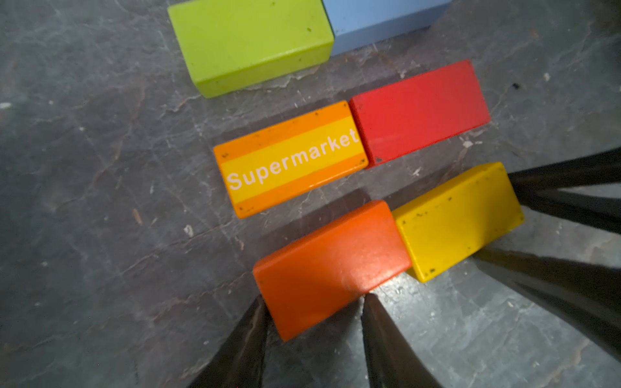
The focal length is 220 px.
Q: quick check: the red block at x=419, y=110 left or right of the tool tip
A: Right
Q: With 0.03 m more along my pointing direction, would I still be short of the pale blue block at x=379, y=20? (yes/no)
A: Yes
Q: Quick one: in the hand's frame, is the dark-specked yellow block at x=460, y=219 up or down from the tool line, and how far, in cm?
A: 3.3 cm up
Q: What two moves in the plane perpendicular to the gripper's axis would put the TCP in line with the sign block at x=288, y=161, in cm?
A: 1.0 cm left / 5.7 cm up
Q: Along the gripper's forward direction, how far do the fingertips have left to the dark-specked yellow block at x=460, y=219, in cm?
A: Approximately 1.8 cm
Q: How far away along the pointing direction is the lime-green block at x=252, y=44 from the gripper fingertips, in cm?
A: Approximately 4.0 cm
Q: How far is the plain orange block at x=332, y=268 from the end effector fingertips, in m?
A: Approximately 0.023 m
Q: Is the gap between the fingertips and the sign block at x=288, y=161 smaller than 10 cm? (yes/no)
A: Yes
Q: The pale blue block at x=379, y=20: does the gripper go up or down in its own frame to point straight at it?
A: Up
